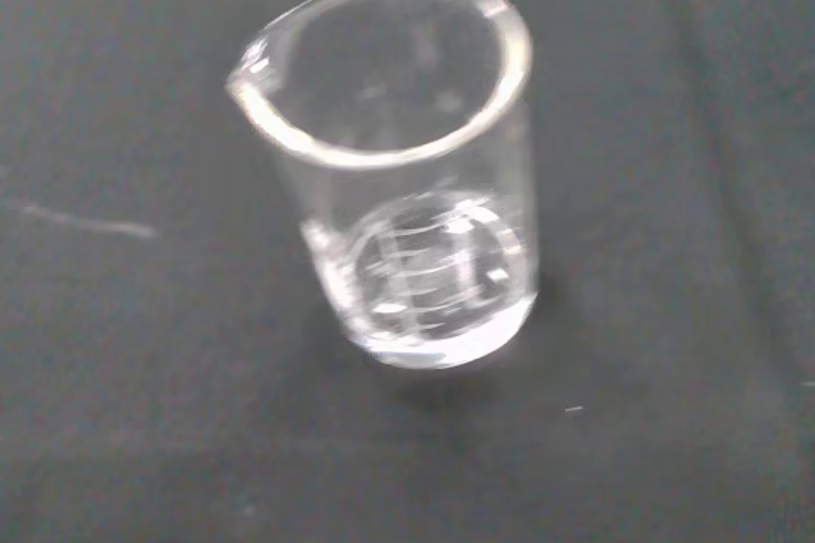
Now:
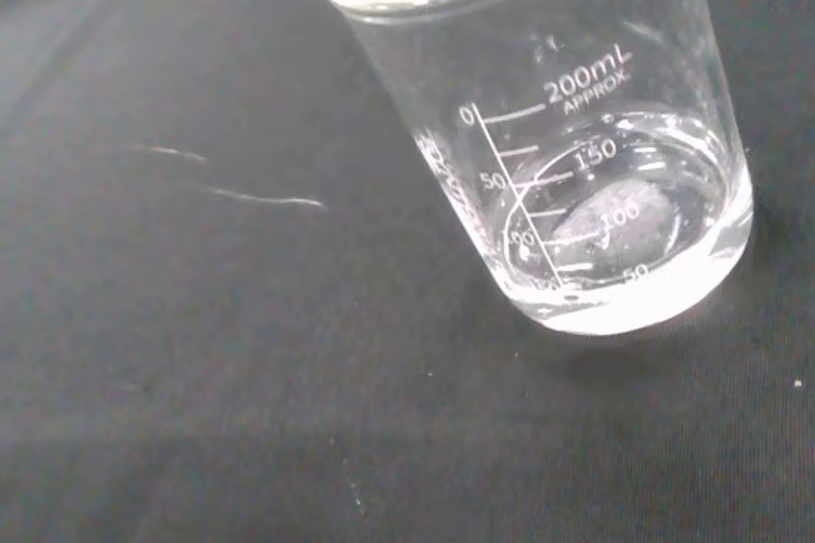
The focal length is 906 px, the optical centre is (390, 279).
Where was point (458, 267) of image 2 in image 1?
[304, 304]
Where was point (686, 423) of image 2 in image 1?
[503, 438]
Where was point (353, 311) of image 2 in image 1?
[210, 340]
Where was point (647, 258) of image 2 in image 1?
[476, 317]
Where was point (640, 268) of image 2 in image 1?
[467, 328]
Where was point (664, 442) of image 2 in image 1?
[489, 453]
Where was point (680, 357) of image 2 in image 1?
[493, 388]
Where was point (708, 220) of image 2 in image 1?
[515, 289]
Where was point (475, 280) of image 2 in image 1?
[318, 316]
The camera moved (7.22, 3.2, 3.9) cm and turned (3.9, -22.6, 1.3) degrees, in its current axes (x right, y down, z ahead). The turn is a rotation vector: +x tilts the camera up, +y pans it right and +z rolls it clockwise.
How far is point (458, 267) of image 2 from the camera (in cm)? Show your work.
Match in image 1: (304, 304)
Lens distortion: small
Corrected for the turn = (304, 304) rotated by (-3.9, 22.6, -1.3) degrees = (672, 367)
Disparity in x = 672 - 458 = 214 px
Pixels from centre = 672 - 390 = 282 px
Depth = (focal length * move right - pixels from centre * move ahead) / disparity = (906 * 7.22 - 282 * 3.9) / 214 = (6541.32 - 1099.8) / 214 = 5441.52 / 214 = 25.4 cm
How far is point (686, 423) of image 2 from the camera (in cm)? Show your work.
Match in image 1: (503, 438)
Lens distortion: small
Corrected for the turn = (503, 438) rotated by (-3.9, 22.6, -1.3) degrees = (918, 524)
Disparity in x = 918 - 686 = 232 px
Pixels from centre = 918 - 390 = 528 px
Depth = (focal length * move right - pixels from centre * move ahead) / disparity = (906 * 7.22 - 528 * 3.9) / 232 = (6541.32 - 2059.2) / 232 = 4482.12 / 232 = 19.3 cm
